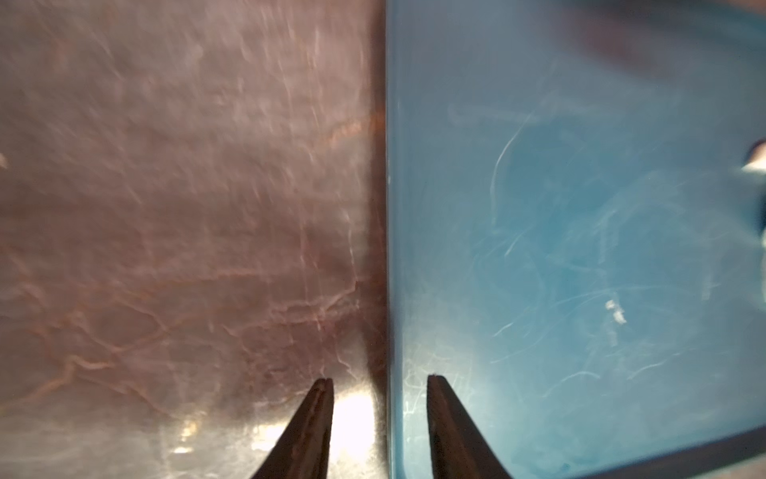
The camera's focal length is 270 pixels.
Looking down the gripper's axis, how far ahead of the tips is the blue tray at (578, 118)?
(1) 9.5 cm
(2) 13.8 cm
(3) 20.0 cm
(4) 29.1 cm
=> (1)
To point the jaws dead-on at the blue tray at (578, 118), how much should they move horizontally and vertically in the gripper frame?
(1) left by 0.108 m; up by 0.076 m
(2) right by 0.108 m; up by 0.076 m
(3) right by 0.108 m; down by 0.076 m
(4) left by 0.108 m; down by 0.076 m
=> (2)
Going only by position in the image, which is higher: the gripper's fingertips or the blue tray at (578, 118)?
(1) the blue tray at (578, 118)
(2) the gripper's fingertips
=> (1)
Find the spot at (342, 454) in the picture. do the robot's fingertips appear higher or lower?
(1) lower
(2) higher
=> (2)
